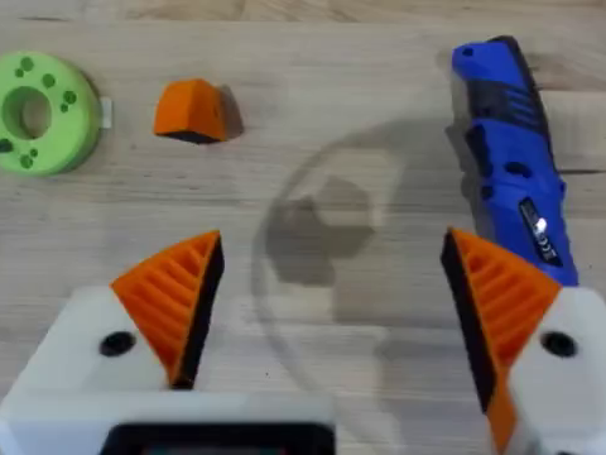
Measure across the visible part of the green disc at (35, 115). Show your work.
Real size ≈ 8.7 cm
Opposite edges: (35, 52), (35, 175)
Size in the image = 175 − 52 = 123 px
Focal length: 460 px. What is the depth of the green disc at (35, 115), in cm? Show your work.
Distance from the camera = focal length × real size ÷ size in the image = 460 × 8.7 ÷ 123 = 32.5 cm
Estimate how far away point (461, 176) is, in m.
0.34
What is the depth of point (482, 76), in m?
0.30
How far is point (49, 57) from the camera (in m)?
0.33
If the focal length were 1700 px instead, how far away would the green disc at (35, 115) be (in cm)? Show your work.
Distance from the camera = focal length × real size ÷ size in the image = 1700 × 8.7 ÷ 123 = 120.2 cm
